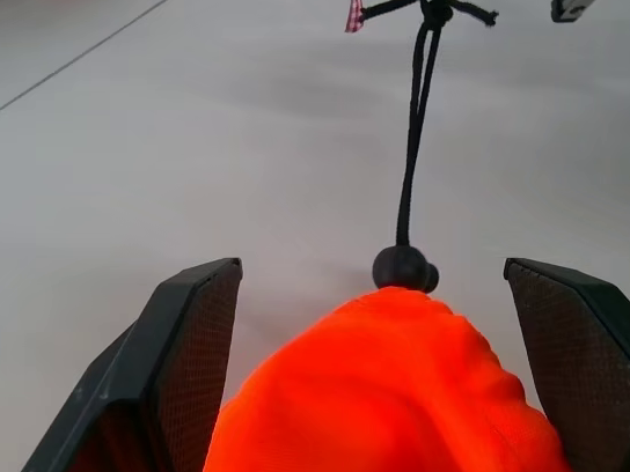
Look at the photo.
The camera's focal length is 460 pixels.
The surface at 408,356 is how far from the camera? Tell me briefly.
Answer: The surface at 408,356 lies at roughly 4.0 in from the camera.
I wonder if the surface at 499,375 is further away from the camera than the surface at 16,111. Answer yes or no.
Answer: no
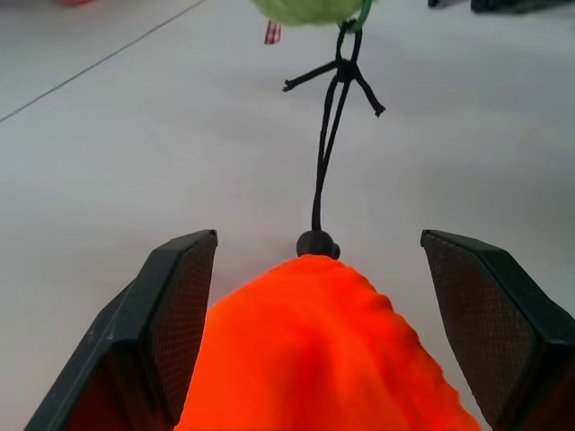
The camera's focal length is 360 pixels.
The surface at 172,254 is how far from the camera? Tell me briefly.
Answer: The surface at 172,254 lies at roughly 3.0 in from the camera.
I wonder if the surface at 61,83 is further away from the camera than the surface at 495,297. Answer yes or no.
Answer: yes
